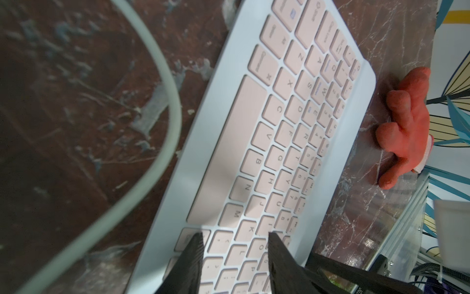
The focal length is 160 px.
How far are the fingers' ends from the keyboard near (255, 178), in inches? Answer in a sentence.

The gap between the jaw tips and the keyboard is about 1.4 inches.

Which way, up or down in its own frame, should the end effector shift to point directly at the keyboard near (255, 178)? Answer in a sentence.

To aim directly at the keyboard near (255, 178), the end effector must shift, in its own frame, up.

